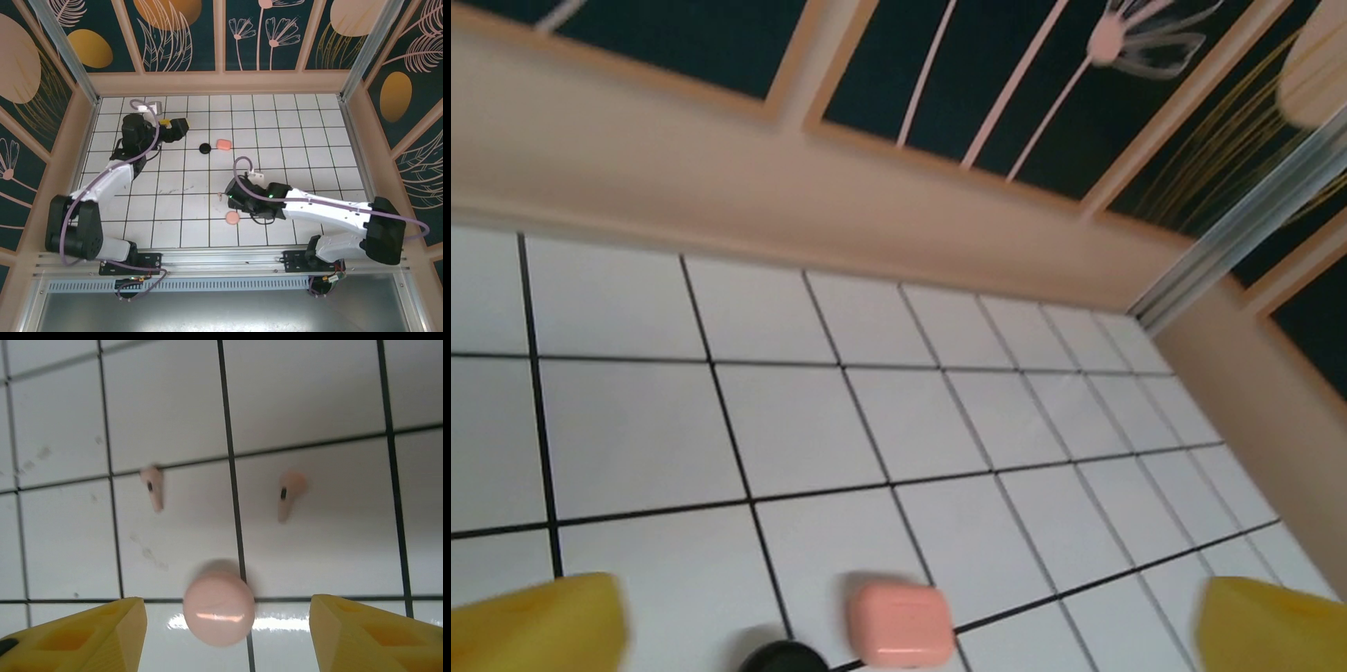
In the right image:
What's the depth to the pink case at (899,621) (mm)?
326 mm
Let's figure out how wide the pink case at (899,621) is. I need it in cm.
5.8 cm
